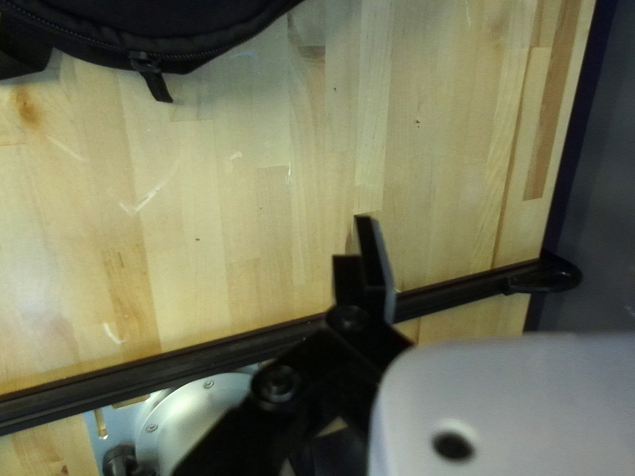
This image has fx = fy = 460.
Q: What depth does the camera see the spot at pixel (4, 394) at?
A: 331mm
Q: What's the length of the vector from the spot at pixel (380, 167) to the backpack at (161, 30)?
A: 211mm
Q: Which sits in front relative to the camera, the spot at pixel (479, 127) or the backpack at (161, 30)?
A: the backpack at (161, 30)
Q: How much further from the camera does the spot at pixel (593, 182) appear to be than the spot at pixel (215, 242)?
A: 210mm
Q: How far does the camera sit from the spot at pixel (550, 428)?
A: 70mm
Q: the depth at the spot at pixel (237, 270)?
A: 372mm
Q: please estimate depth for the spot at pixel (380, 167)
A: 390mm
